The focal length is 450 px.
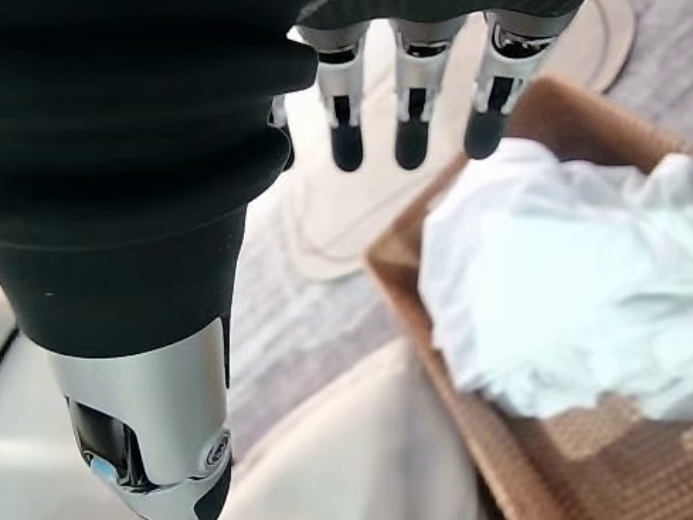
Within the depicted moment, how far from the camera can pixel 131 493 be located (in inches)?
2.83

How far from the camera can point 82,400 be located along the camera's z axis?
6.5cm

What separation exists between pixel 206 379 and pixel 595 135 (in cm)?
50.5

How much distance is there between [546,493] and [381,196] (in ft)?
1.954

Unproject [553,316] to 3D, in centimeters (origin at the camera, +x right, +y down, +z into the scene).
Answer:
(17.6, 4.8, 37.6)

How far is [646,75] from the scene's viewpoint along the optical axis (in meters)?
0.614

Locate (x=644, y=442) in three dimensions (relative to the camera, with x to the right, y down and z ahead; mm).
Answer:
(249, 153, 367)

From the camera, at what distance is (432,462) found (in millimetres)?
358

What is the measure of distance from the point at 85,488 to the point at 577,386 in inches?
49.05

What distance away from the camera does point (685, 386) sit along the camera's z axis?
354mm

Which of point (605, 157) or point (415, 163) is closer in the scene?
point (415, 163)

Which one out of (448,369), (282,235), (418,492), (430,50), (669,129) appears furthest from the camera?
(282,235)

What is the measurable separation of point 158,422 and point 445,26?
108 millimetres

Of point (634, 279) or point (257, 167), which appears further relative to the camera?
point (634, 279)

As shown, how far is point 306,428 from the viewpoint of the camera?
1.314ft

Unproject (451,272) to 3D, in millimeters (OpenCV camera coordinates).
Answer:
(97, 12, 407)

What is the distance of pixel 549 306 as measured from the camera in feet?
1.239

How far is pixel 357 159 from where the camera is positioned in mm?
165

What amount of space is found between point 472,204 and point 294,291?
1.879 feet

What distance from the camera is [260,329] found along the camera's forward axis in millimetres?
939

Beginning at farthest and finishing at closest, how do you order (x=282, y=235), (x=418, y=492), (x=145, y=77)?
(x=282, y=235)
(x=418, y=492)
(x=145, y=77)

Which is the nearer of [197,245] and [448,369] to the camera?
[197,245]

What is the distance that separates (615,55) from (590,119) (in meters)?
0.295
